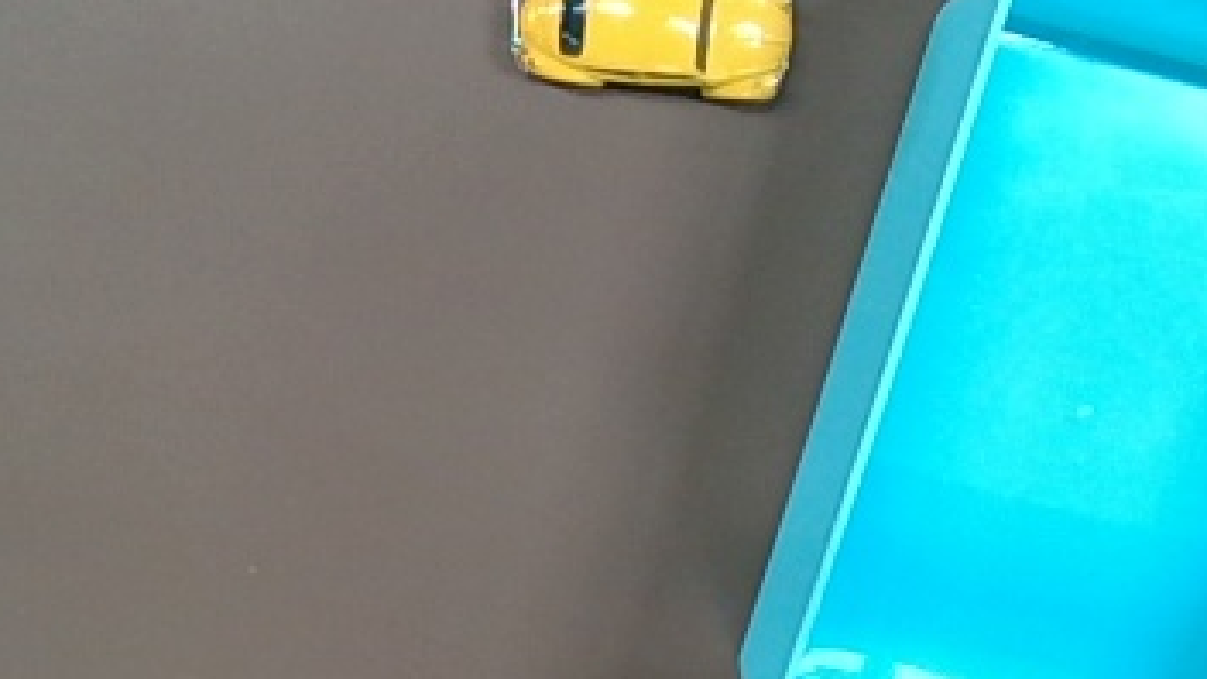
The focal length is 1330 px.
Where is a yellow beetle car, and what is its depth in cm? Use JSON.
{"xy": [594, 25], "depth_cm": 50.1}
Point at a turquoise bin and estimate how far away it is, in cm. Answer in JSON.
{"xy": [1201, 385], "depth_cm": 55.7}
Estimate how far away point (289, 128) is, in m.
0.541
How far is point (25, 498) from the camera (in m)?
0.579
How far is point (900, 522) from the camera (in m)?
0.575
